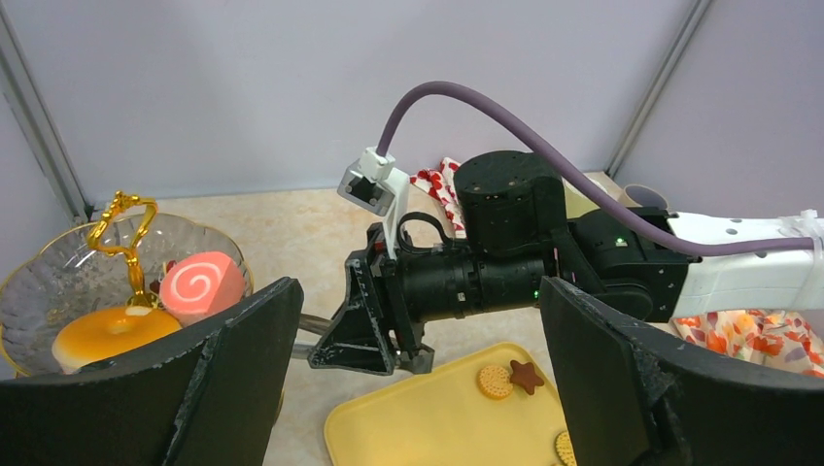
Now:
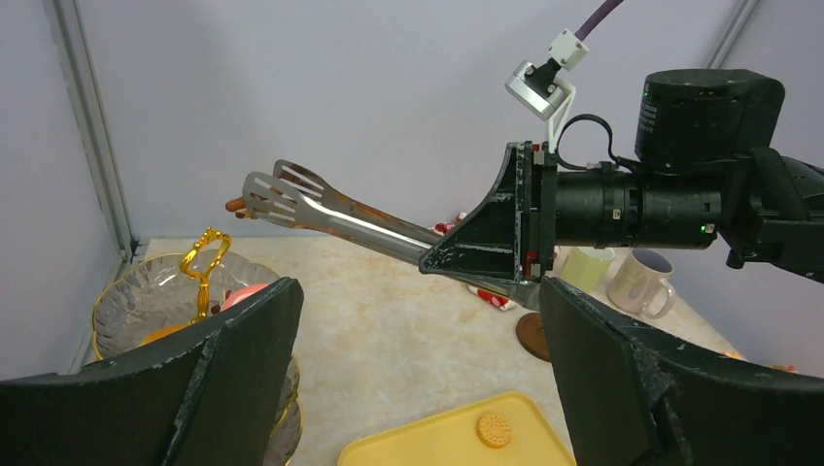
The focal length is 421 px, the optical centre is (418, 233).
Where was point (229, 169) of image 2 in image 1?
[185, 121]
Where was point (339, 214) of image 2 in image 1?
moved
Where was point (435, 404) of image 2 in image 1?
hidden
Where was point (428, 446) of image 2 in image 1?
[419, 403]
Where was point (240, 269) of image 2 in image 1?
[186, 234]
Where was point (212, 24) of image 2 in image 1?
out of view
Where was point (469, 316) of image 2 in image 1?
hidden
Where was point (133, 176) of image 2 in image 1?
[75, 133]
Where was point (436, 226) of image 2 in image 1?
[419, 173]
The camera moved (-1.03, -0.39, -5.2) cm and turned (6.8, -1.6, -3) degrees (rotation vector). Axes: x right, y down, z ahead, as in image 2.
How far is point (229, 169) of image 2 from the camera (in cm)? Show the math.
In image 1: (185, 121)
Lens distortion: small
With the camera's turn undone = (185, 121) rotated by (-6.8, 1.6, 3) degrees = (210, 163)
Parallax in x = 210 - 229 = -19 px
Pixels from centre = 210 - 418 = -208 px
Depth = (focal length * move right - pixels from centre * move ahead) / parallax = (421 * (-1.03) - (-208) * (-5.2)) / (-19) = (-433.63 - 1081.6) / (-19) = -1515.23 / (-19) = 79.7 cm
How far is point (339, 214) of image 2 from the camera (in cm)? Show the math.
In image 1: it moved, so can't triangulate
Depth: about 33.1 cm
